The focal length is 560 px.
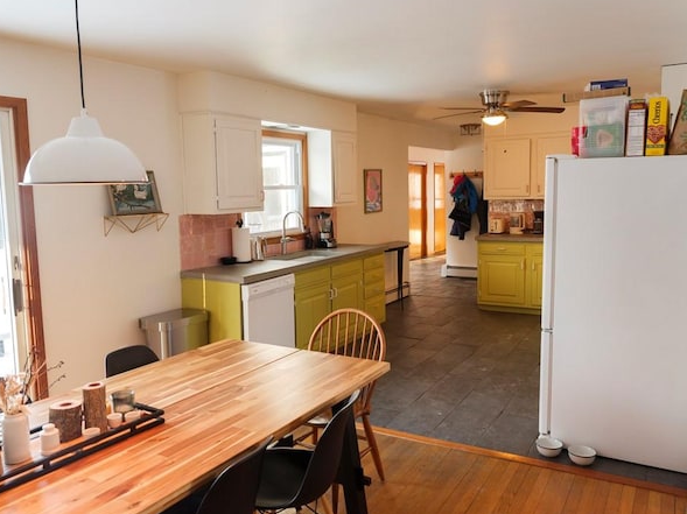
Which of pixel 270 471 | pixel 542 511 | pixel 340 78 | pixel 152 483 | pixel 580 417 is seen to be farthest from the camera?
pixel 340 78

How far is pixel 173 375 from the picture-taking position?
97.2 inches

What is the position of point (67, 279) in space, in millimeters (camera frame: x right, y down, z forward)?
(-1737, 139, 3515)

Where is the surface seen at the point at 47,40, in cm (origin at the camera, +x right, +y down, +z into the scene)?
(-169, -124, 317)

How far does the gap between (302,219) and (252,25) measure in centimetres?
293

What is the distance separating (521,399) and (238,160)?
9.07ft

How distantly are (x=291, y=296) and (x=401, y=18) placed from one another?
2.38 meters

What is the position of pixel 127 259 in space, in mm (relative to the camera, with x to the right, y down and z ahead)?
(-1506, 16, 3911)

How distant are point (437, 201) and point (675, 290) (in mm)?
8882

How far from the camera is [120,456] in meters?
1.72

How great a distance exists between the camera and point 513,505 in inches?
106

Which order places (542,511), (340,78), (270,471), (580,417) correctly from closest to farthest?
(270,471)
(542,511)
(580,417)
(340,78)

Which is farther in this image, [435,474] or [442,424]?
[442,424]

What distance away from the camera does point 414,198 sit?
1098 cm

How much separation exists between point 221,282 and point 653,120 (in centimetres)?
293

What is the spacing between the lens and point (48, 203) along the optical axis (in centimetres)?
339

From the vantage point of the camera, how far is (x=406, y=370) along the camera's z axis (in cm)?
470

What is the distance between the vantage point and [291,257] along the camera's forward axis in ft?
17.6

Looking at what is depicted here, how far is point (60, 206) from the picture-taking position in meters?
3.45

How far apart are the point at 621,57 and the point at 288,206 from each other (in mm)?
3186

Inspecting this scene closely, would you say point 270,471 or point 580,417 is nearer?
point 270,471

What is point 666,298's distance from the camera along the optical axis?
291 cm

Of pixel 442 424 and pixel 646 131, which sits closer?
pixel 646 131
